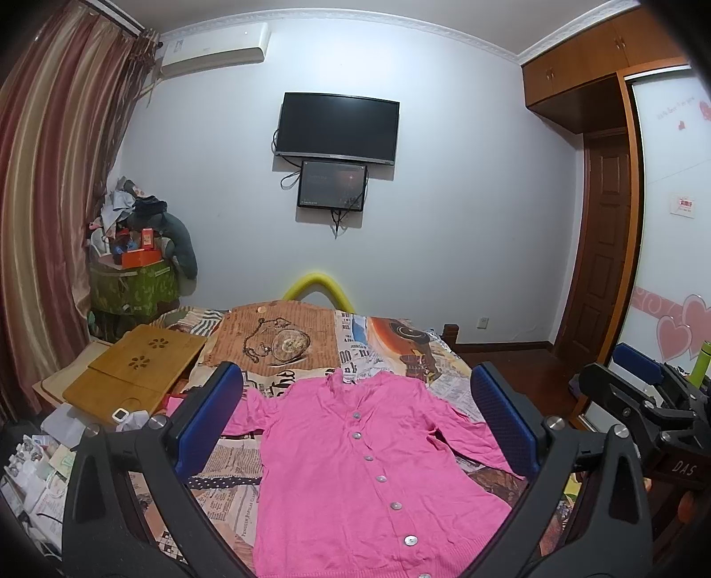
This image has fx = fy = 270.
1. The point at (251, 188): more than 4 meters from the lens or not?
No
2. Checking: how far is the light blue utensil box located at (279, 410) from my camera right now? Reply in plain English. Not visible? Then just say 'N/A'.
N/A
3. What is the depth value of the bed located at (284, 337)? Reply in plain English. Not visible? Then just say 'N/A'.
From the viewpoint of this photo, the bed located at (284, 337) is 0.9 meters away.
